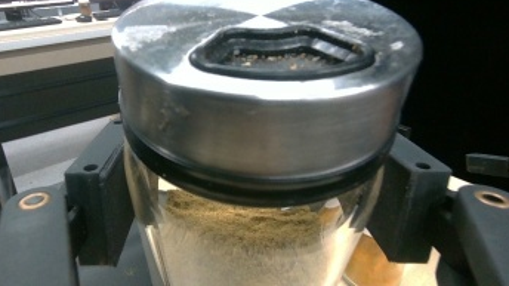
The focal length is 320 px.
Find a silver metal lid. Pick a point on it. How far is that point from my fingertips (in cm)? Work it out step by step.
Where the fingertips would meet: at (242, 129), depth: about 11.4 cm
Silver metal lid: at (233, 80), depth: about 5.0 cm
Forward = object depth - fingertip depth = 5.0 - 11.4 = -6.4 cm
Right of the fingertips: about -0.7 cm
Down from the fingertips: about -1.2 cm
Distance = sqrt(forward^2 + right^2 + down^2) = sqrt((-6.4)^2 + (-0.7)^2 + (-1.2)^2) = 6.5 cm
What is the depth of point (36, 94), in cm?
30.0
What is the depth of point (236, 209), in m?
0.058
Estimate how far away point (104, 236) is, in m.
0.074
